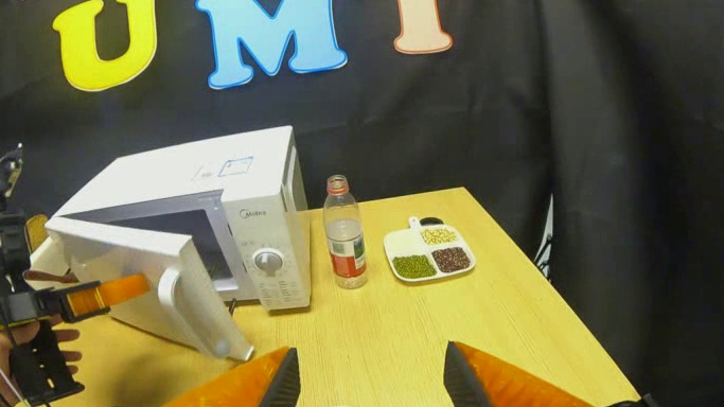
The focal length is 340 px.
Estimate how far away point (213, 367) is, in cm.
42.1
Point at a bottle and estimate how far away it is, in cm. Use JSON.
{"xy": [345, 233], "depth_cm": 51.0}
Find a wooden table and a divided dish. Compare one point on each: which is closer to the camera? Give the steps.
Wooden table: at (427, 332), depth ~ 46.8 cm
Divided dish: at (427, 251), depth ~ 61.1 cm
Depths: 46.8 < 61.1
Answer: wooden table
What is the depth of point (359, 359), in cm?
43.7
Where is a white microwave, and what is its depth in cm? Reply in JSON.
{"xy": [215, 188], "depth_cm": 42.9}
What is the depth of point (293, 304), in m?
0.51
